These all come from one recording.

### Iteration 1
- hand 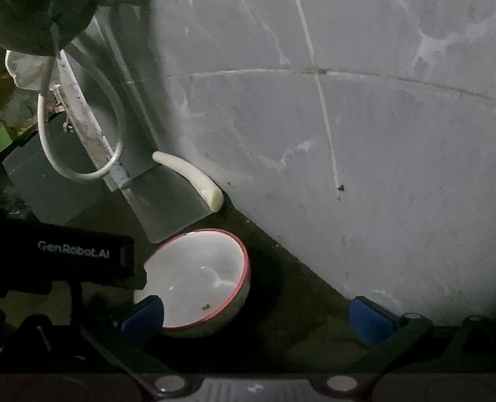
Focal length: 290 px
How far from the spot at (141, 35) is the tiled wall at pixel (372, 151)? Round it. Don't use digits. Twelve inches

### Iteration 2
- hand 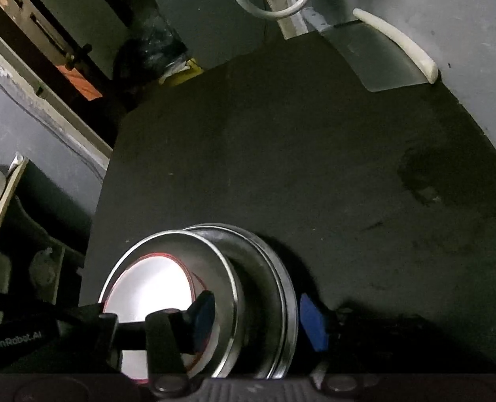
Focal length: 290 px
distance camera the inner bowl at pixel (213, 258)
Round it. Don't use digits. Six inches
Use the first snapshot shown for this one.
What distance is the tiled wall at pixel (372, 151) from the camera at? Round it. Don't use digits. Four inches
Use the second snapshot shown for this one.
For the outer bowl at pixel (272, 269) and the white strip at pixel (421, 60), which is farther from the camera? The white strip
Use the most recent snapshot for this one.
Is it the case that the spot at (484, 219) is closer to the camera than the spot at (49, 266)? Yes
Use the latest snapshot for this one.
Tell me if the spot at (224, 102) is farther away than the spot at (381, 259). Yes
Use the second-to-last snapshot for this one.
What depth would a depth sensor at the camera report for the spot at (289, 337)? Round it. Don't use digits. Six inches
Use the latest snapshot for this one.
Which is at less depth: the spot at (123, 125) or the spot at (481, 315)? The spot at (481, 315)
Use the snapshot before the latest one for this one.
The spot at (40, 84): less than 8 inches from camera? No
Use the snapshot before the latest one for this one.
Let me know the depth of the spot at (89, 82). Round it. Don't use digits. Twenty-one inches
